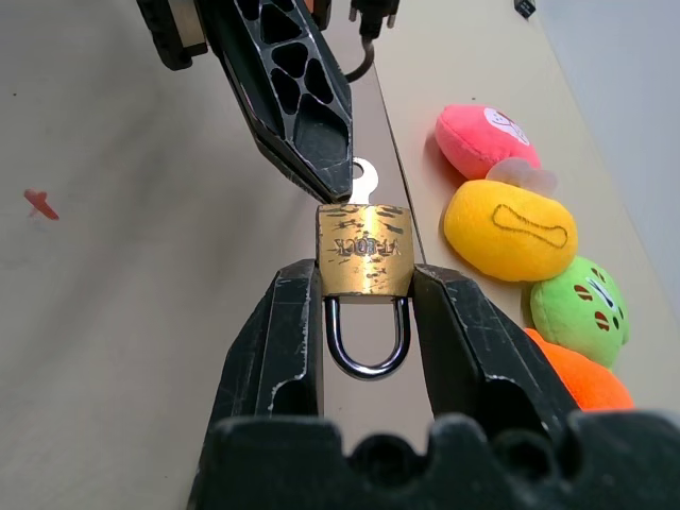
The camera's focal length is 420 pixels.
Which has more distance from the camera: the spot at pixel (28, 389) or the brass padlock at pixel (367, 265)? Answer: The farther one is the spot at pixel (28, 389).
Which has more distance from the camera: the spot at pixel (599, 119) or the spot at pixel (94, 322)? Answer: The farther one is the spot at pixel (599, 119).
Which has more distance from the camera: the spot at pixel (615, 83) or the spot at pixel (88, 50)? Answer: The farther one is the spot at pixel (615, 83).
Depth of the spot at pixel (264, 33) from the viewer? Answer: About 124 mm.
